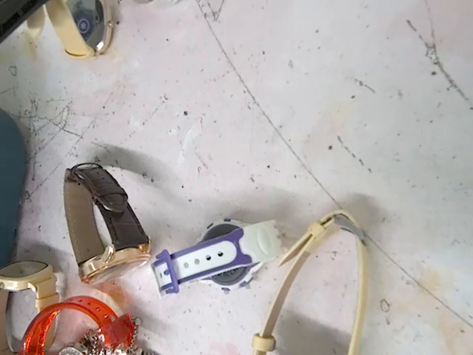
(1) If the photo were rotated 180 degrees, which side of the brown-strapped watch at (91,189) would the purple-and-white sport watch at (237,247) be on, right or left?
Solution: left
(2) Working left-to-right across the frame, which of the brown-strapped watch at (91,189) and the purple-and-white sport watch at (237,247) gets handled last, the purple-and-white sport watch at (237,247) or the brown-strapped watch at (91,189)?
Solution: the purple-and-white sport watch
